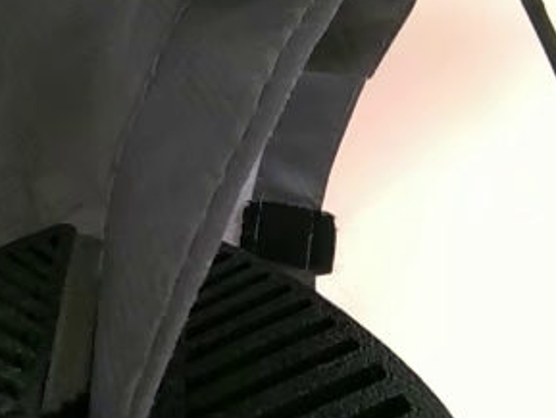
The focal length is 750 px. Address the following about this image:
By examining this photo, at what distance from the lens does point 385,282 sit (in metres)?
0.410

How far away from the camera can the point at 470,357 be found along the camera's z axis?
419 mm

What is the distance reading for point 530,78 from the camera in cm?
49.7

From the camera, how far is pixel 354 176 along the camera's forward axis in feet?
1.378

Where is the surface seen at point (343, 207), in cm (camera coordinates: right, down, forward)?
(3.4, -0.1, 41.1)

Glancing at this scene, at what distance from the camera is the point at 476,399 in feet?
1.356

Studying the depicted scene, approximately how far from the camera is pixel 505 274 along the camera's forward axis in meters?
0.445

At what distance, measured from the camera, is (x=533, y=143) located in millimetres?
483

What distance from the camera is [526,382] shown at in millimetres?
429

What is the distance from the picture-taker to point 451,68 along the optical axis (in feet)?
1.546

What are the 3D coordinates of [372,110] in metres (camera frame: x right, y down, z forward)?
(0.053, -0.056, 0.438)

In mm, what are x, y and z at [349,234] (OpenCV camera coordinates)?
(37, 13, 409)
